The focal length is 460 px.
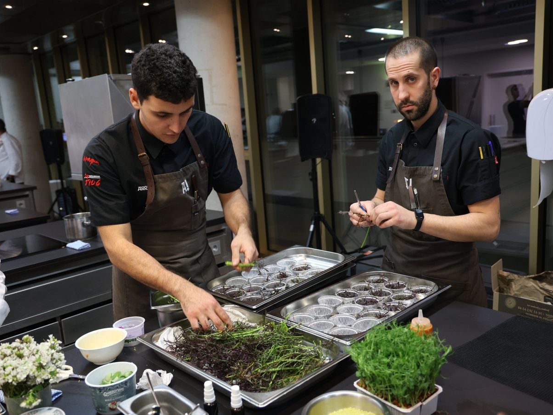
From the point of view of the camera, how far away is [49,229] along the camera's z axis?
3.91m

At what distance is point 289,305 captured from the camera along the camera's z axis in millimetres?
1782

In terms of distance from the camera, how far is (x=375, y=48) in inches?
183

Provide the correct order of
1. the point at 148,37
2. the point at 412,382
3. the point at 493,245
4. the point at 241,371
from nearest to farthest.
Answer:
the point at 412,382 < the point at 241,371 < the point at 493,245 < the point at 148,37

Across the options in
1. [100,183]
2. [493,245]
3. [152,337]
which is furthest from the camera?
[493,245]

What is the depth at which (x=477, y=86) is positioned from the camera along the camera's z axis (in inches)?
156

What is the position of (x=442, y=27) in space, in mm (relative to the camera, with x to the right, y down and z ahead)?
(1496, -1621, 4140)

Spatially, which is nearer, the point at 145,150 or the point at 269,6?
the point at 145,150

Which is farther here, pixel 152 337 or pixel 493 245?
pixel 493 245

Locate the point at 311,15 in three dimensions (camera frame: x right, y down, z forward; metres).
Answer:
(0.37, -2.04, 4.93)

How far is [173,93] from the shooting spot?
1.68 meters

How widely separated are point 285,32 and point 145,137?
12.4 feet

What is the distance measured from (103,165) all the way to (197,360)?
3.11 ft

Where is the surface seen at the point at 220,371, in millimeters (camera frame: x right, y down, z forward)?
(-166, 483, 1363)

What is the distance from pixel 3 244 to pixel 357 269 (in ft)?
10.0

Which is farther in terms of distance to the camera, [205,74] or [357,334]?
[205,74]

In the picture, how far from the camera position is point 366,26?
468 cm

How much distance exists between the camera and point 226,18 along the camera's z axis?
16.4 feet

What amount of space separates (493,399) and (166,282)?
1099 millimetres

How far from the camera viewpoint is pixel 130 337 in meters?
1.61

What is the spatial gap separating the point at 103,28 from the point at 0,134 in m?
2.46

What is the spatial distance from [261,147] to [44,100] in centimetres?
638

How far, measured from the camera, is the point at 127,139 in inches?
79.1
